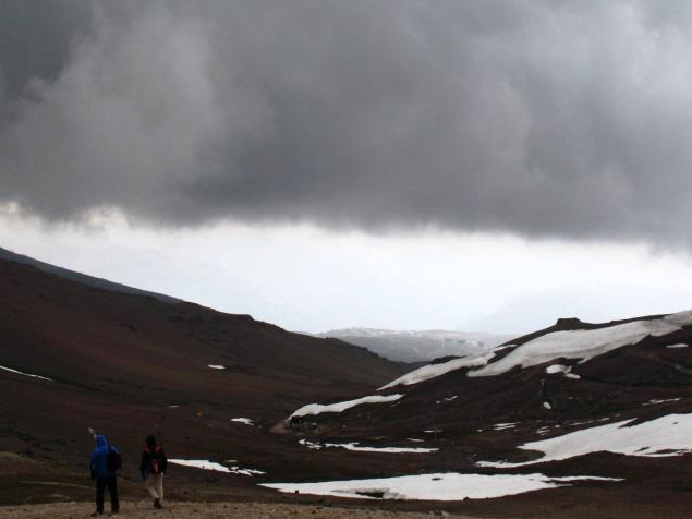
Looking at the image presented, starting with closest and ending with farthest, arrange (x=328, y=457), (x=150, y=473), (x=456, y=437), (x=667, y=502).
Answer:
(x=150, y=473) → (x=667, y=502) → (x=328, y=457) → (x=456, y=437)

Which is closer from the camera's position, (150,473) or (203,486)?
(150,473)

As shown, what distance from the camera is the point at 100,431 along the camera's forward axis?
236 feet

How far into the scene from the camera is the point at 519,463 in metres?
51.0

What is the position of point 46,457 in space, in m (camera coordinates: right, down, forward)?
(-15.90, 10.52, 50.26)

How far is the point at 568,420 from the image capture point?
72.4m

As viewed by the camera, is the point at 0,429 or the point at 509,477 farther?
the point at 0,429

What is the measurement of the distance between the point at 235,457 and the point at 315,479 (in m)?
12.4

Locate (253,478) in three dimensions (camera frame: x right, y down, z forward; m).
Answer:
(-4.81, 11.37, 48.95)

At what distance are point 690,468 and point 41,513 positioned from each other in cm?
2922

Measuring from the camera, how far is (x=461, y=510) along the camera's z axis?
33035 mm

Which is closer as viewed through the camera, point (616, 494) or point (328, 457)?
point (616, 494)

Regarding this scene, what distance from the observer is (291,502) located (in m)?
31.5

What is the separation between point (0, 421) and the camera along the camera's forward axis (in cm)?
6943

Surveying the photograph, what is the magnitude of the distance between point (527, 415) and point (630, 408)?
33.6ft

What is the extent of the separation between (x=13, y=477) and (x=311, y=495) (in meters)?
11.2

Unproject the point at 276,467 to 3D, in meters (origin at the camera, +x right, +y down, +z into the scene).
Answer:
(-3.94, 11.76, 53.27)

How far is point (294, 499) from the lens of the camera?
33007 millimetres

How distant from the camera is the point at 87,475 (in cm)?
3442

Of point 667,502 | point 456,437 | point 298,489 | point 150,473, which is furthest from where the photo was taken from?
point 456,437

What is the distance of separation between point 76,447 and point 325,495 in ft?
103

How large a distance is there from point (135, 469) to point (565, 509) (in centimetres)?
2723

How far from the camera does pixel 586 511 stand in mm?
31986
